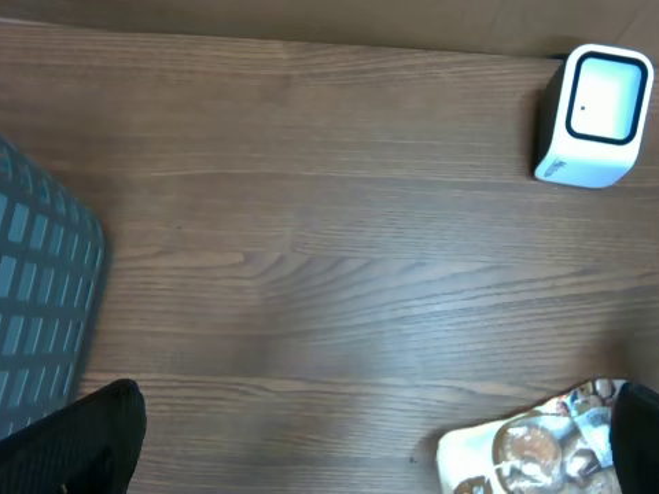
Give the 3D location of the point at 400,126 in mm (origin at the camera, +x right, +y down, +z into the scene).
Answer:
(80, -135, 497)

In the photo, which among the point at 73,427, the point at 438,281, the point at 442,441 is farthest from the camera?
the point at 438,281

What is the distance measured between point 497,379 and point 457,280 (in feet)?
0.349

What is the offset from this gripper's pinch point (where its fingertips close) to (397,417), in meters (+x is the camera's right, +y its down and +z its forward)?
(0.058, 0.132, 0.334)

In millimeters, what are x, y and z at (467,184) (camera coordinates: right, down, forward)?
(152, -69, 479)

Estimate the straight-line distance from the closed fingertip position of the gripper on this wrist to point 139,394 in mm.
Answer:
49

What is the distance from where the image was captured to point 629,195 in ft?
1.536

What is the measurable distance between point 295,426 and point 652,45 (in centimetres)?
57.3

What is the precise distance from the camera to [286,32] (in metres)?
0.518

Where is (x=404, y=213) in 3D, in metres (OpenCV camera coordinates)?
(0.081, -0.036, 0.474)

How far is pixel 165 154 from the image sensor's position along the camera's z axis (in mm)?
499

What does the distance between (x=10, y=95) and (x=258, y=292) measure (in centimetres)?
35.5

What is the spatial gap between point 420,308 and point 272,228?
0.175 m

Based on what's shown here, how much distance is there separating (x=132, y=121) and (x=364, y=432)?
41.1 centimetres

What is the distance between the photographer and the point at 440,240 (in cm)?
46.6

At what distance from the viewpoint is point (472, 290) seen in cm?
45.3

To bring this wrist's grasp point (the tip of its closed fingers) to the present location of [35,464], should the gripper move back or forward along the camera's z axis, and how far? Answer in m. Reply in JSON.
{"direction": "back", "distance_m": 0.024}

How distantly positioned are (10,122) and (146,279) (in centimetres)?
23.5

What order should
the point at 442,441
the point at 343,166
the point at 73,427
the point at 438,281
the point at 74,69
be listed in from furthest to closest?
1. the point at 74,69
2. the point at 343,166
3. the point at 438,281
4. the point at 442,441
5. the point at 73,427

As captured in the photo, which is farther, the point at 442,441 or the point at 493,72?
the point at 493,72

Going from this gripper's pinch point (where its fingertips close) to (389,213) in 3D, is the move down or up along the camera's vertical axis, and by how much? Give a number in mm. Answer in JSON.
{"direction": "up", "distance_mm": 70}

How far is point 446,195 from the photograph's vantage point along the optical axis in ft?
1.564

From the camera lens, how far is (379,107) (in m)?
0.503

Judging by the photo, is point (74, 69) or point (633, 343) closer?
point (633, 343)

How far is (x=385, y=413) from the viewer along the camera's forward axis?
43.0cm

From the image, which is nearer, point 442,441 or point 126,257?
point 442,441

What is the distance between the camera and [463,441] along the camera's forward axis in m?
0.414
